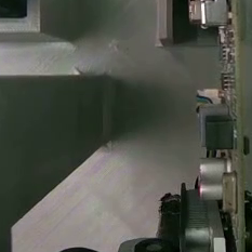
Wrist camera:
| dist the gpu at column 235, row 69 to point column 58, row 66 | 3.7 in |
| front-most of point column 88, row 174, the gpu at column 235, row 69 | The gpu at column 235, row 69 |
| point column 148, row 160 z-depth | 7.3 in |
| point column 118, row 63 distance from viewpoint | 7.2 in |
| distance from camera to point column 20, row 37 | 6.4 in |
